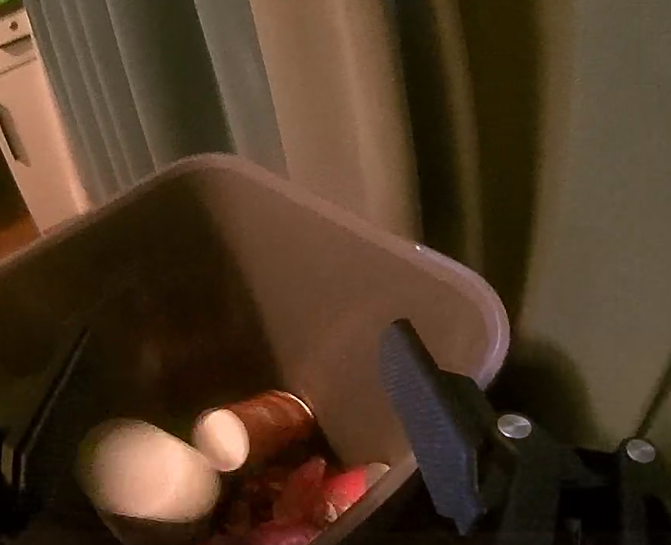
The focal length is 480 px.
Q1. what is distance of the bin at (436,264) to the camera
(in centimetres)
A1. 21.9 centimeters

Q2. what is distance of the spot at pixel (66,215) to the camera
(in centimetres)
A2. 131.6 centimeters

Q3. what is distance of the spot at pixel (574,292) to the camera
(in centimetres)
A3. 35.5 centimeters

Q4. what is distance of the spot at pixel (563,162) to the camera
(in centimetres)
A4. 31.2 centimeters

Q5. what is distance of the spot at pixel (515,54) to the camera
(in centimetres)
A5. 28.3 centimeters

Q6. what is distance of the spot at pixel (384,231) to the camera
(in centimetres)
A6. 23.7 centimeters

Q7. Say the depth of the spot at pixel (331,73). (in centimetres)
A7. 30.9 centimeters

